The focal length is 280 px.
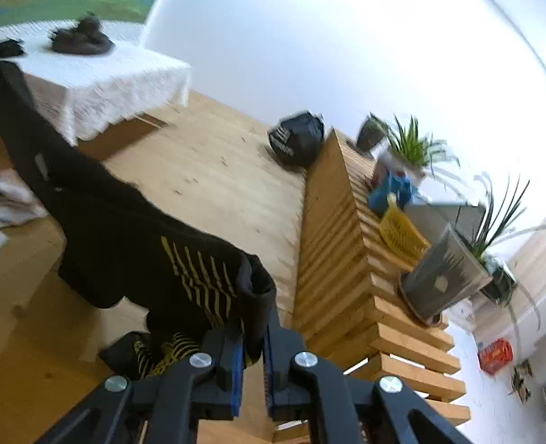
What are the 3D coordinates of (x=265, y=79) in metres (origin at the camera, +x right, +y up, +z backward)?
(-0.036, 0.907, -1.588)

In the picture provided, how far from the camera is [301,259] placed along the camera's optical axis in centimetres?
82.2

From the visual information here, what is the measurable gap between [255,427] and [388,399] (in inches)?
18.27

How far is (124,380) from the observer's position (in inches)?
2.42

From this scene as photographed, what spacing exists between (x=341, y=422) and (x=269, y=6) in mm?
1861

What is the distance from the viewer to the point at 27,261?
0.382m

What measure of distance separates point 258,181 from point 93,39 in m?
0.821

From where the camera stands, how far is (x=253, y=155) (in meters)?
1.258

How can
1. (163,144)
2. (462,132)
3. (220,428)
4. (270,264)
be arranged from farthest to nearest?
1. (462,132)
2. (163,144)
3. (270,264)
4. (220,428)

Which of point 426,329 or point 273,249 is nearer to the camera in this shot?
point 426,329

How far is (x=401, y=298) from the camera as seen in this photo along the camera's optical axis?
418mm

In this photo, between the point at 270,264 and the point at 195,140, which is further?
the point at 195,140

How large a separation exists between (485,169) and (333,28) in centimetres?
149.0

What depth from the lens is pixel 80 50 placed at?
1.801ft

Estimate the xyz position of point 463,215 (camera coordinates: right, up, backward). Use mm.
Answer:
(380, 17, -452)

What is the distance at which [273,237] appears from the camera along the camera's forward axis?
2.791 feet

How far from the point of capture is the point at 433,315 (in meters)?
0.388

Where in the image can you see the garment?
(127, 240)
